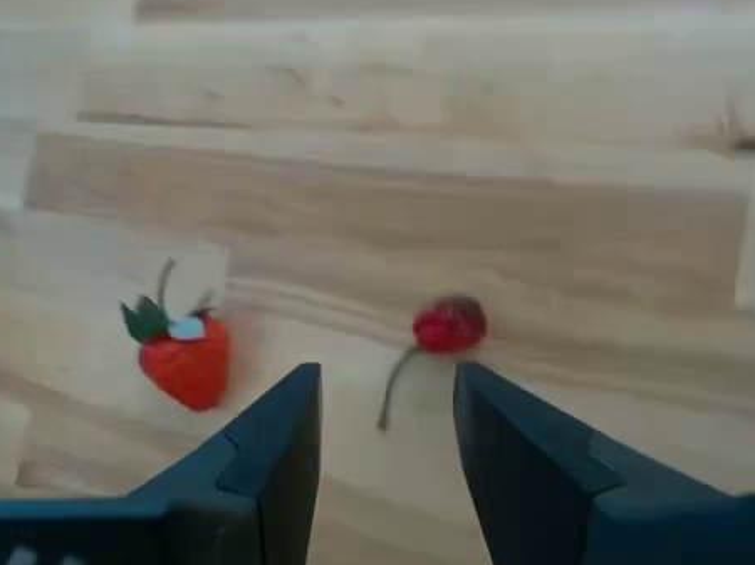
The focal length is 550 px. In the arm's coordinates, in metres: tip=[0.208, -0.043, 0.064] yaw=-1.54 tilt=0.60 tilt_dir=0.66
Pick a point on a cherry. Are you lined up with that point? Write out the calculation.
Cherry: pixel (448, 326)
Spot straight below the gripper: (462, 374)
Offset right in the image ≈ -0.002 m
Offset up in the image ≈ 0.015 m
Image right, in the arm's axes = (cos(yaw), sin(yaw)) = (cos(-1.54), sin(-1.54)) = (0.031, -1.000)
Image up, in the arm's axes = (-sin(yaw), cos(yaw)) = (1.000, 0.031)
Move = offset right * image right + offset up * image up = -0.002 * (0.031, -1.000) + 0.015 * (1.000, 0.031) = (0.015, 0.002) m
Target = tip + move = (0.208, -0.043) + (0.015, 0.002) = (0.223, -0.041) m
Length of the move = sqrt(0.015^2 + 0.002^2) = 0.015 m
Lined up (within 0.02 m)? 0.015 < 0.02, so yes
